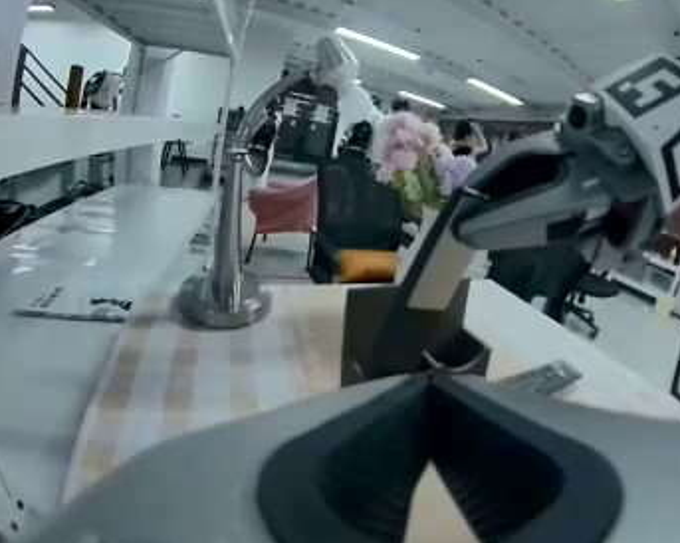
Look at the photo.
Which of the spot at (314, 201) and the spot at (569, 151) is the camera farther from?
spot at (314, 201)
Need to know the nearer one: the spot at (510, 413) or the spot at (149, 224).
spot at (510, 413)
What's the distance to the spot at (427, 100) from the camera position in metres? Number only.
4.48
